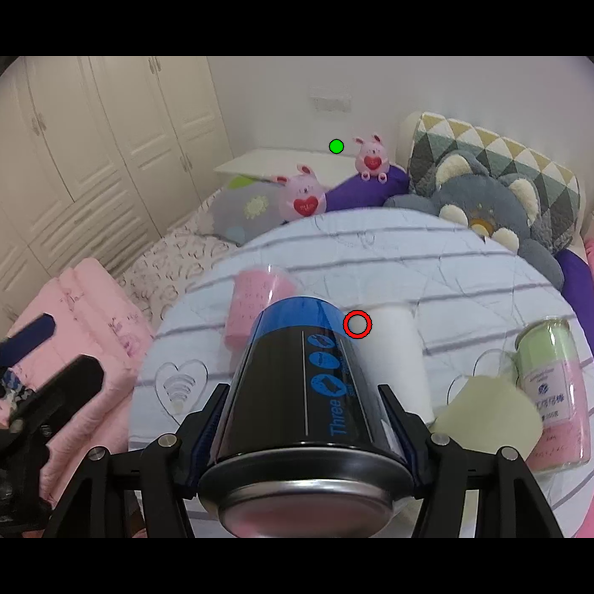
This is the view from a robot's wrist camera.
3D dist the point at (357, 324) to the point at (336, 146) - 134 cm.
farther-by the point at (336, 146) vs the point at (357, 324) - 104 cm.
